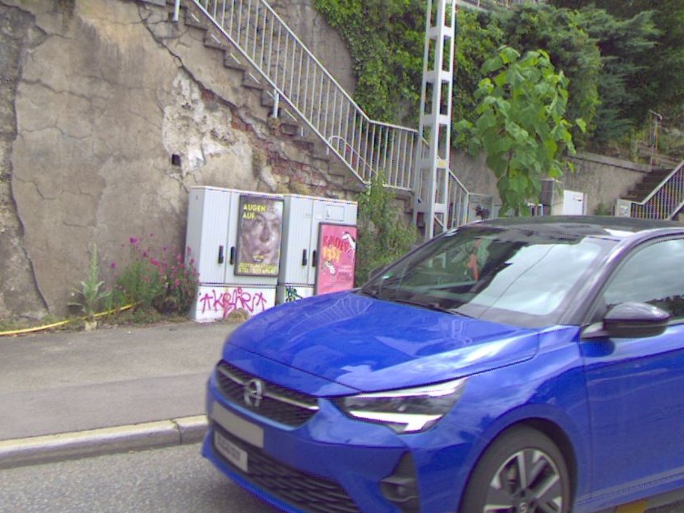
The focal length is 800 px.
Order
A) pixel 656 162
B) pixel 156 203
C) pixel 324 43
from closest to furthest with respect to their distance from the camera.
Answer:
pixel 156 203, pixel 324 43, pixel 656 162

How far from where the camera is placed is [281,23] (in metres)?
10.1

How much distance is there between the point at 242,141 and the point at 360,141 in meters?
1.96

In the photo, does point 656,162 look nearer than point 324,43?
No

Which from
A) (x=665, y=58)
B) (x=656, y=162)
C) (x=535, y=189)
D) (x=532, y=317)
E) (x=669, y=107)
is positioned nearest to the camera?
(x=532, y=317)

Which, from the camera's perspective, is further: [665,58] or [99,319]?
[665,58]

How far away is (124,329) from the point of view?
778cm

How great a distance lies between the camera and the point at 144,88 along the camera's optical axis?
28.7 ft

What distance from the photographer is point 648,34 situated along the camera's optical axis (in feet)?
57.9

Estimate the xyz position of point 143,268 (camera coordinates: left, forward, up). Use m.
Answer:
(2.15, 8.48, -0.13)

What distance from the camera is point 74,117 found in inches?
321

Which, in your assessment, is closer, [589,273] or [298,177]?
[589,273]

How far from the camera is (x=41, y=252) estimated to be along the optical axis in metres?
7.86

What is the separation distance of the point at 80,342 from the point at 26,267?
4.46ft

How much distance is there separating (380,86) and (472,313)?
9.53m

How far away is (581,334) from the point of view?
12.6ft

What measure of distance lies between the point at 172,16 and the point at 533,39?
8219mm

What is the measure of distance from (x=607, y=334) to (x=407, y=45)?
10.5 metres

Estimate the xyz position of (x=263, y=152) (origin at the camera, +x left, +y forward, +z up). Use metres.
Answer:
(1.01, 10.00, 1.26)

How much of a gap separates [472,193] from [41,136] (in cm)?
689

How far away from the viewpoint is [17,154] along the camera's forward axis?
25.2 feet

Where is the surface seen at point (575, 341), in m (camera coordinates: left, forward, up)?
(-1.03, 3.79, -0.36)

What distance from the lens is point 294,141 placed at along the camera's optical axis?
1029 centimetres
